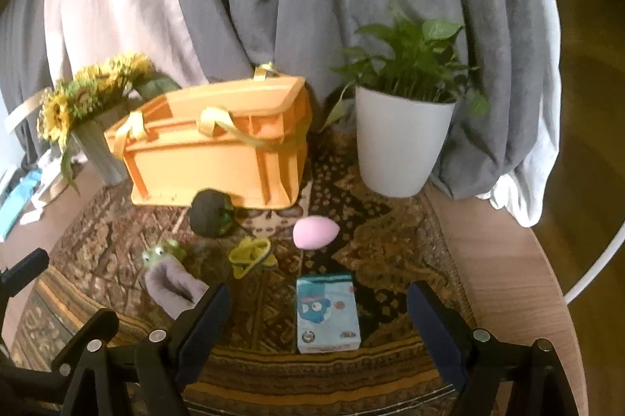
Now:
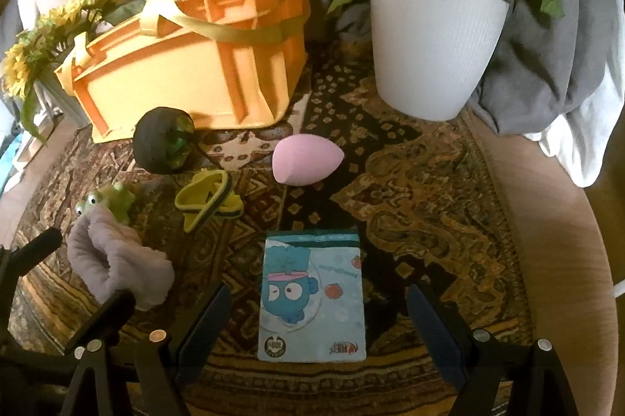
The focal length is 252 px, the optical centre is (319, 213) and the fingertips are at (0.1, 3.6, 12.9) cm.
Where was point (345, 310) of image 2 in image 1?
[347, 315]
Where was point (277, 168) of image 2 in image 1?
[296, 238]
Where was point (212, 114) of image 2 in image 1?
[244, 196]
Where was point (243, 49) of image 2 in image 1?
[271, 154]
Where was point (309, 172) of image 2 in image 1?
[318, 240]
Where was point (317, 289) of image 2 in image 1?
[330, 304]
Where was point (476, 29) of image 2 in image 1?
[429, 132]
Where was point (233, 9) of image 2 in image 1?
[267, 125]
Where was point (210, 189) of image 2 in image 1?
[251, 251]
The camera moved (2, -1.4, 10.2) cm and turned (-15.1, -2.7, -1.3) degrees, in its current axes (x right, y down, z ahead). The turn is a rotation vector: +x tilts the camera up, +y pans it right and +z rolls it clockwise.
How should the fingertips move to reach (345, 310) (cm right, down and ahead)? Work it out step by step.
In image 1: (347, 315)
Lens distortion: too large to triangulate
Depth ≈ 11.4 cm
Right of the camera ≈ 1.3 cm
Down from the camera ≈ 4.7 cm
From the fingertips = (right, down, depth) - fingertips = (1.3, 4.7, 11.4) - (0.1, 3.6, 12.9) = (1.2, 1.1, -1.5) cm
Is that point where the fingertips would close? yes
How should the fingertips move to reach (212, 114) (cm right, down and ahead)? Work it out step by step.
In image 1: (244, 196)
Lens distortion: too large to triangulate
Depth ≈ 22.3 cm
Right of the camera ≈ -10.8 cm
Down from the camera ≈ -9.9 cm
From the fingertips = (right, down, depth) - fingertips = (-10.8, -9.9, 22.3) - (0.1, 3.6, 12.9) = (-10.9, -13.5, 9.4) cm
Is that point where the fingertips would close? no
